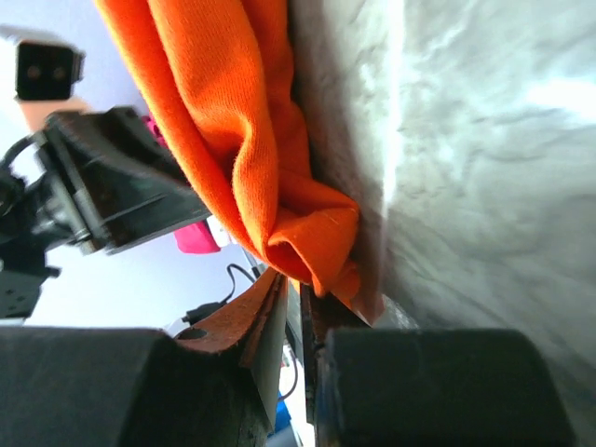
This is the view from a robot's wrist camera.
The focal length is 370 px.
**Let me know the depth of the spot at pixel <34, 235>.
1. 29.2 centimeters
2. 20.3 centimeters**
1.

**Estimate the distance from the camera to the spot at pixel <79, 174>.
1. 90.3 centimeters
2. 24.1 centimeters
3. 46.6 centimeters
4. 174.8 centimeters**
2.

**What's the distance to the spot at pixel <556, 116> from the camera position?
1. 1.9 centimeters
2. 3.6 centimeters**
2.

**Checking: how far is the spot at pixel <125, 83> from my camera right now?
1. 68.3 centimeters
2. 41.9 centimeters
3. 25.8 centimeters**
1.

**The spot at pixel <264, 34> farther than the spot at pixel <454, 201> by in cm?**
2.3 centimeters

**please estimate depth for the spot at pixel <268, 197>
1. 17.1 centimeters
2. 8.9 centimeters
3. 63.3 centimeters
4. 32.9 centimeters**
2.

